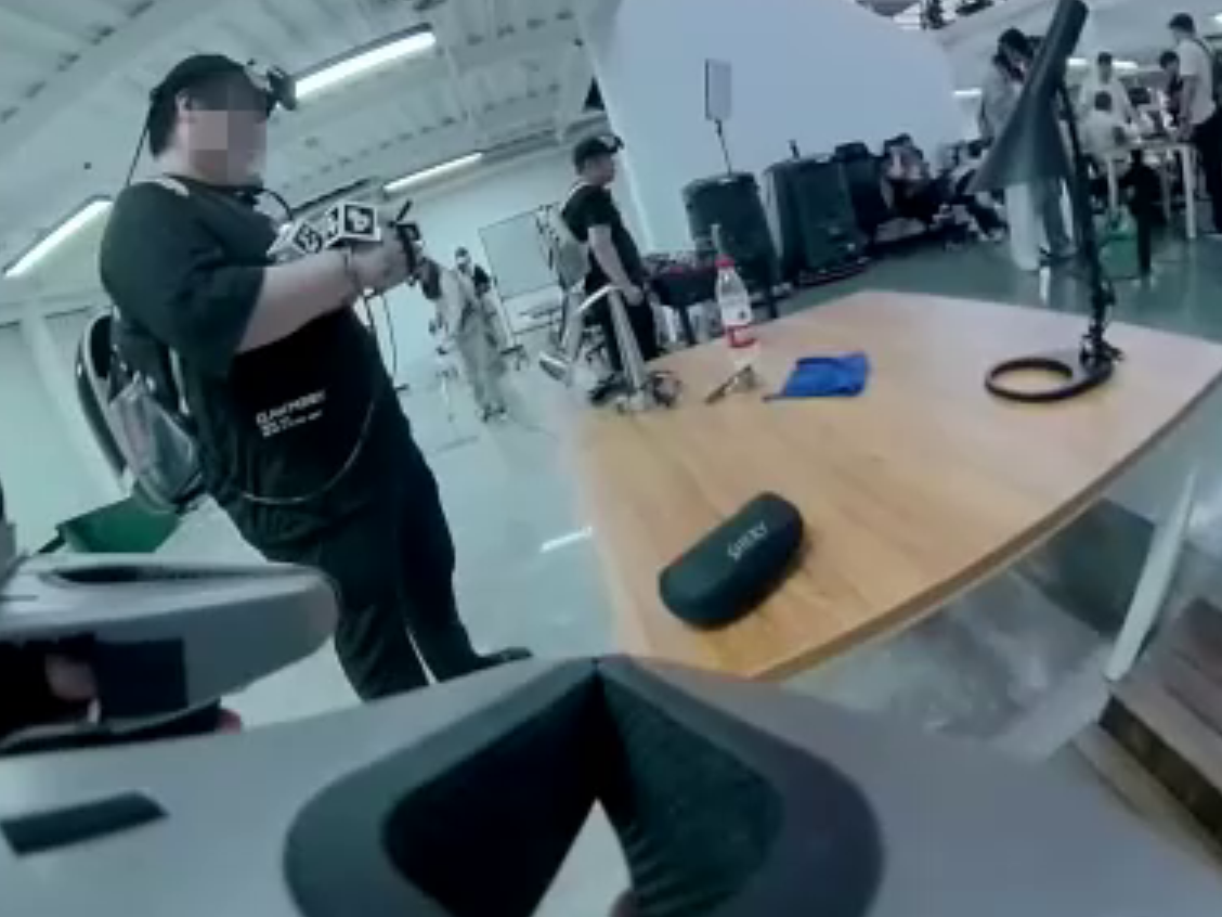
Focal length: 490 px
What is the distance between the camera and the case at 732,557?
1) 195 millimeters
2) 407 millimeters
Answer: 2
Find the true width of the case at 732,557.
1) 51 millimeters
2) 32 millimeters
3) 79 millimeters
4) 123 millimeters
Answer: 3
